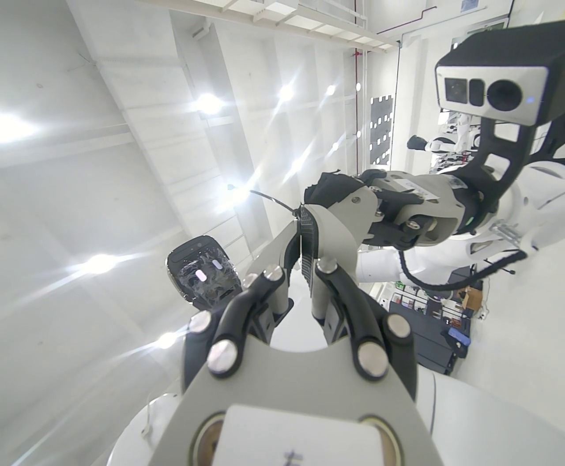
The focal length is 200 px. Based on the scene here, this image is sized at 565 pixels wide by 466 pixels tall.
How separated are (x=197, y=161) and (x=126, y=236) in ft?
6.70

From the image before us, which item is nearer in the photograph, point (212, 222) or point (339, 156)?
point (212, 222)

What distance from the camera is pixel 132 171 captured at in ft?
12.21

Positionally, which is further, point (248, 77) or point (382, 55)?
point (382, 55)

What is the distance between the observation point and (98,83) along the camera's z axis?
325.4 cm

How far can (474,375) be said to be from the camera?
3.05 metres

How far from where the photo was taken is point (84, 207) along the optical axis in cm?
334.4

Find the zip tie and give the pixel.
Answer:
[281,204]

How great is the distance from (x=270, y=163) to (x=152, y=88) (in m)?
2.86

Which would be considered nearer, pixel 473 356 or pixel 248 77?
pixel 473 356

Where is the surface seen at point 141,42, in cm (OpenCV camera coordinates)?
(-274.3, -306.2, 341.6)

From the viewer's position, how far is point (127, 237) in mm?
3825

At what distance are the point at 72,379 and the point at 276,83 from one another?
733.0 centimetres

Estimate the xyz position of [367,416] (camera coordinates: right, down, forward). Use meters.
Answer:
(0.017, 0.049, 0.048)

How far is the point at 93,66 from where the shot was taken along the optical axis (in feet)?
10.43

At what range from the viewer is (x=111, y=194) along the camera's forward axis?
3582 millimetres

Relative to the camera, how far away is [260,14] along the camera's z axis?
436.4 centimetres

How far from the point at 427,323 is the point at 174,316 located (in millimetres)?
5610
